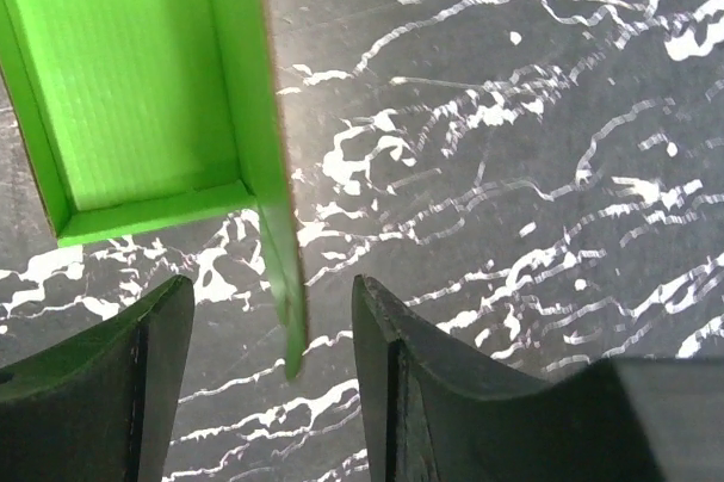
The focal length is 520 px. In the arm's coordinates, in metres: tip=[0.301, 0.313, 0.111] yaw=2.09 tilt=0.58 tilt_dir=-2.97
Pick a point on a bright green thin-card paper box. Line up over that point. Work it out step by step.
Bright green thin-card paper box: pixel (125, 13)
Where the gripper would land: (235, 209)
Error right in the image ≈ -0.037 m
Error up in the image ≈ 0.078 m
Image right, in the arm's axes = (cos(yaw), sin(yaw)) = (cos(2.09), sin(2.09)) = (-0.496, 0.868)
Image up, in the arm's axes = (-sin(yaw), cos(yaw)) = (-0.868, -0.496)
Move = error right × image right + error up × image up = -0.037 × (-0.496, 0.868) + 0.078 × (-0.868, -0.496) = (-0.049, -0.071) m
Goal = tip + move = (0.301, 0.313) + (-0.049, -0.071) = (0.252, 0.242) m
Distance to move = √((-0.049)² + (-0.071)²) = 0.086 m
Lined up before moving (within 0.02 m)? 0.086 ≥ 0.02, so no
